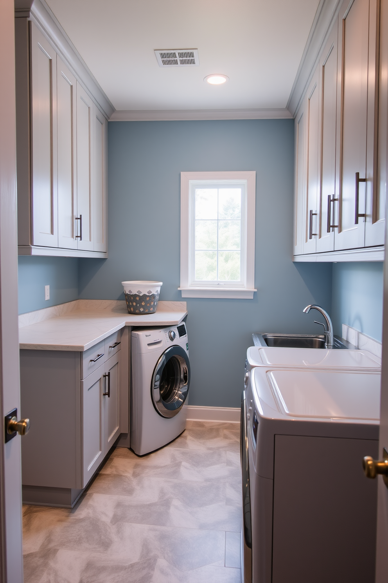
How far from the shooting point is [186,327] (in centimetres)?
322

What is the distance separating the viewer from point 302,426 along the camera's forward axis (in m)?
1.07

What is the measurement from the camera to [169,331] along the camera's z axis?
9.03ft

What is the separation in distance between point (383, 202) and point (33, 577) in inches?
76.3

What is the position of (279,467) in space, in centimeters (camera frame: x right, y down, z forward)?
(23, 48, 108)

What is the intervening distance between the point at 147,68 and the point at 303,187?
1.25 m

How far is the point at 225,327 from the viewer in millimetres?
3203

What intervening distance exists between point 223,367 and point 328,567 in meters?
2.16

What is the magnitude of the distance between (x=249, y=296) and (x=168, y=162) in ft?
4.20

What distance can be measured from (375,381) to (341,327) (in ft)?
4.40

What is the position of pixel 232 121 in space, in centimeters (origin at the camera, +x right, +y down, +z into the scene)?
(31, -136, 312)

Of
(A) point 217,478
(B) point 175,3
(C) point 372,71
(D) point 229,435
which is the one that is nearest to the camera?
(C) point 372,71

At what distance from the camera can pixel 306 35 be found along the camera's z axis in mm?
2072

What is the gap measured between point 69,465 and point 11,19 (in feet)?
6.23

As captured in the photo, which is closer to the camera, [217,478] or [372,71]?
[372,71]

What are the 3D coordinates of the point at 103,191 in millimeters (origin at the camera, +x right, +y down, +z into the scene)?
(-723, -794, 3117)

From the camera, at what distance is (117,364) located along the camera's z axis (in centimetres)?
259

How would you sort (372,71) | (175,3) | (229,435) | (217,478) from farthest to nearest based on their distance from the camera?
(229,435), (217,478), (175,3), (372,71)

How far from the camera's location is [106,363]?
2.36m

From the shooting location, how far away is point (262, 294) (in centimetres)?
317

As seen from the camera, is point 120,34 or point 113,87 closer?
point 120,34

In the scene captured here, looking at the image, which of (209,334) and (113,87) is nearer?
(113,87)

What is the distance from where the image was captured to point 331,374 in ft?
4.90
